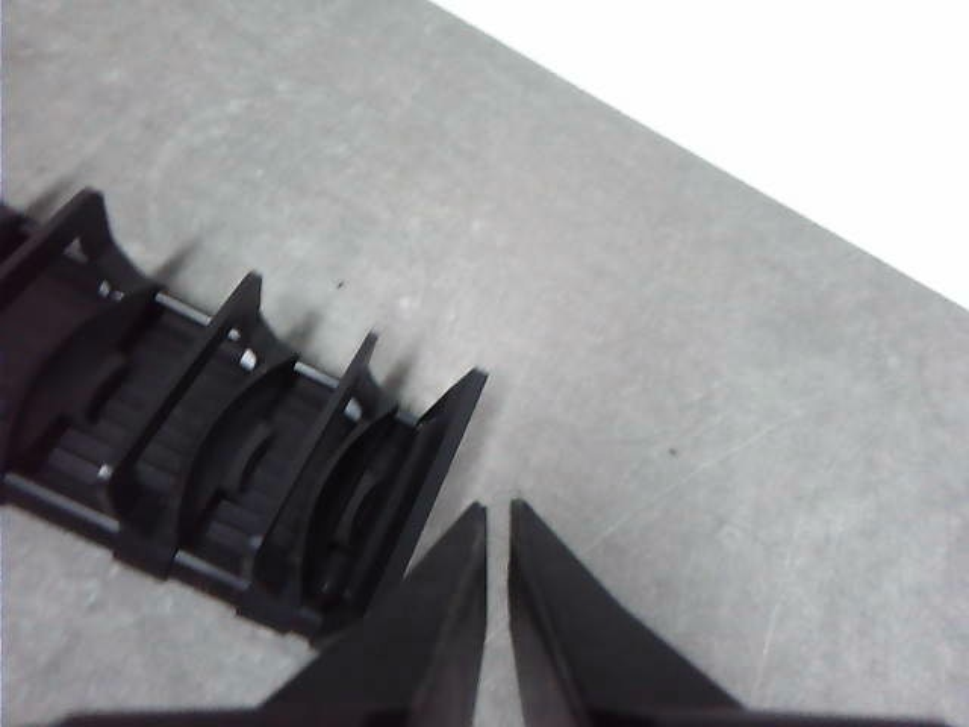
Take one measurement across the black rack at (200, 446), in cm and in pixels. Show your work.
Actual size ≈ 12.7 cm
Edges: (123, 559), (255, 276)
Size in pixels = √((255 - 123)² + (559 - 276)²) = 312 px
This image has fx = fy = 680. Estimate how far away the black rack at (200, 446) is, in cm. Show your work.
Depth = focal length × actual size / size in pixels = 680 × 12.7 / 312 = 27.7 cm
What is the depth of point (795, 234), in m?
0.585
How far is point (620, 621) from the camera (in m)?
0.082
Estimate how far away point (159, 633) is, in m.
0.280
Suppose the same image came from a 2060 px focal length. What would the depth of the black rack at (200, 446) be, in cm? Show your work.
Depth = focal length × actual size / size in pixels = 2060 × 12.7 / 312 = 83.9 cm
